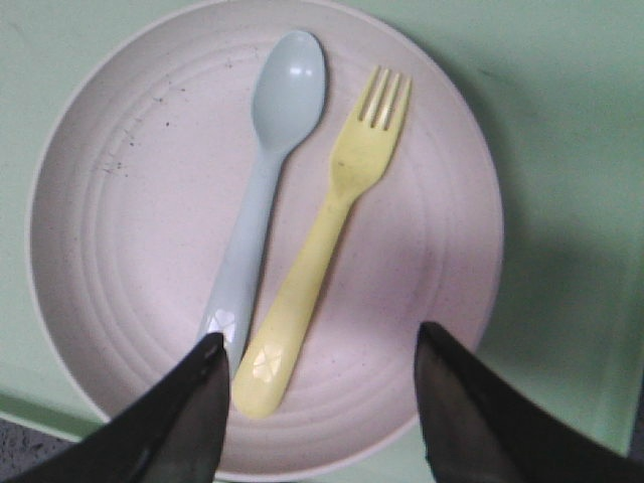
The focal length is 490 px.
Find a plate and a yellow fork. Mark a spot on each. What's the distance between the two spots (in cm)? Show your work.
Plate: pixel (144, 171), depth ~ 23.5 cm
Yellow fork: pixel (365, 145), depth ~ 22.1 cm
Gap across the image ~ 10.4 cm
Depth gap = 23.5 - 22.1 = 1.4 cm
Straight-line distance = sqrt(gap across the image**2 + depth gap**2) = sqrt(10.4**2 + 1.4**2) = 10.5 cm
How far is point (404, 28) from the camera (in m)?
0.230
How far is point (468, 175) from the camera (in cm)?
20.2
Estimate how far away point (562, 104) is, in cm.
21.9
